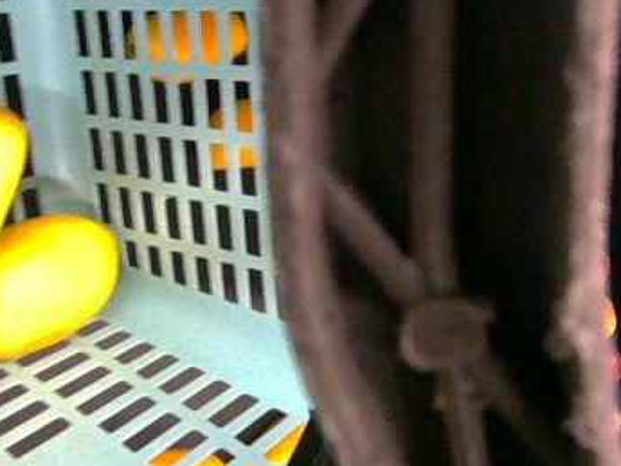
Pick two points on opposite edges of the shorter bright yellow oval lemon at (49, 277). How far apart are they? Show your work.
Real span ≈ 6.1 cm
Edge pixels: (11, 358), (78, 217)
Span in the image = sqrt((78 - 11)^2 + (358 - 217)^2) = 156 px
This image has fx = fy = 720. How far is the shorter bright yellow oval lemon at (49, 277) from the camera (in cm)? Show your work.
Depth = focal length * real span / span in the image = 720 * 6.1 / 156 = 28.2 cm
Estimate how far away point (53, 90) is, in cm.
31.9
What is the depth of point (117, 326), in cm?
31.3
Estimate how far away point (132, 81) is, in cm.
30.7
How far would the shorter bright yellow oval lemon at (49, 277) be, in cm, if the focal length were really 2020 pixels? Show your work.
Depth = focal length * real span / span in the image = 2020 * 6.1 / 156 = 79.0 cm
